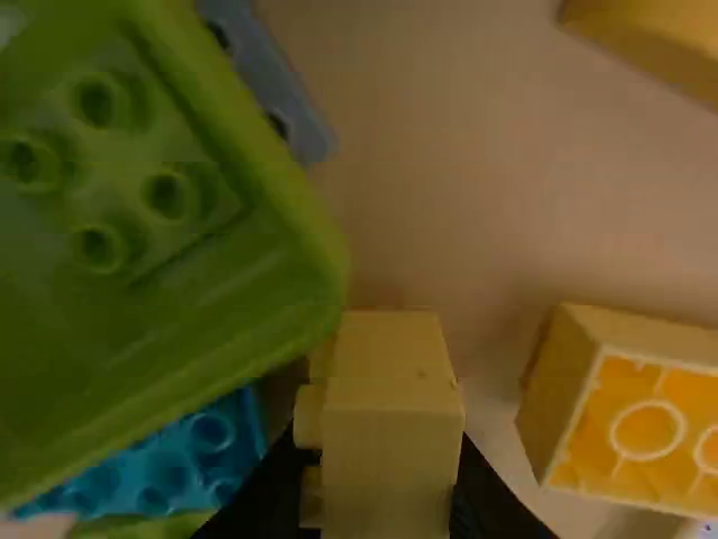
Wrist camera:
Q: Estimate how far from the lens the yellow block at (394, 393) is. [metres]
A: 0.059 m
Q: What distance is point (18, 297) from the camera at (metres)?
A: 0.073 m
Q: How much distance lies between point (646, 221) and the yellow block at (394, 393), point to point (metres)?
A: 0.069 m
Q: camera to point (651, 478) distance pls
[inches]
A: 3.4 in
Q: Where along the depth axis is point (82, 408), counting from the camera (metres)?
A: 0.073 m
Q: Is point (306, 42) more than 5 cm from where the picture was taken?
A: yep
